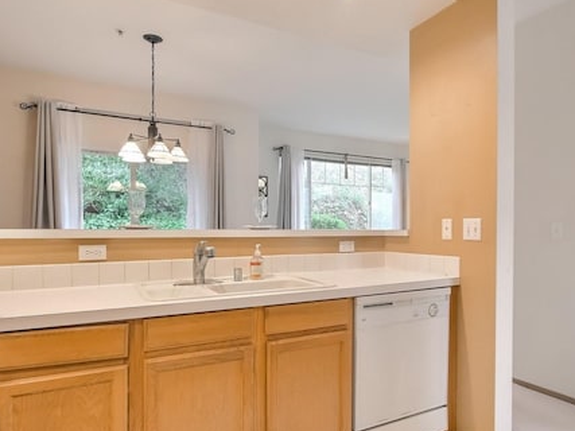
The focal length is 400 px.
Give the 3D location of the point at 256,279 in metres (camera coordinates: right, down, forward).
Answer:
(-0.16, 0.34, 2.11)

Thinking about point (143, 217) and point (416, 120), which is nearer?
point (416, 120)

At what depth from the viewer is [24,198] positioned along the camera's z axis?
4.04m

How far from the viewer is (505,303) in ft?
6.33

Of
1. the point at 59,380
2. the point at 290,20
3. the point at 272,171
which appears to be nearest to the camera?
the point at 59,380

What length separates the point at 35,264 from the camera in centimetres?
182

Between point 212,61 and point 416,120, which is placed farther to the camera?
point 212,61

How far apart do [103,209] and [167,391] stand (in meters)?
3.45

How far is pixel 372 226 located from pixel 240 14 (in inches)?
198

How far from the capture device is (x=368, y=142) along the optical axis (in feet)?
22.5

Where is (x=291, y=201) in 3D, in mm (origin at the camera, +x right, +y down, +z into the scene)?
(76, -201, 5976)

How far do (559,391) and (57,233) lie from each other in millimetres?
3150

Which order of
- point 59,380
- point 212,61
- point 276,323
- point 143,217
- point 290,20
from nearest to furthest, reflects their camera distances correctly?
point 59,380 < point 276,323 < point 290,20 < point 212,61 < point 143,217

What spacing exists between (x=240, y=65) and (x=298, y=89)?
87 cm

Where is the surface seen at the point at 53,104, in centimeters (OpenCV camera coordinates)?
(-225, -107, 408)

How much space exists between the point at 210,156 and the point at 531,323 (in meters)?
3.77

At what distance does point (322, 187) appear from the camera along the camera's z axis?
641cm

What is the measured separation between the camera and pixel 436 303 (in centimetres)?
201

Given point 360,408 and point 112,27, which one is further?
point 112,27

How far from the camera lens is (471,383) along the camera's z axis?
2010 mm

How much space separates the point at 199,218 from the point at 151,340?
139 inches

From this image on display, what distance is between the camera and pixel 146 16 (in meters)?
2.97

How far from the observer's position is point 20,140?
4.03 meters
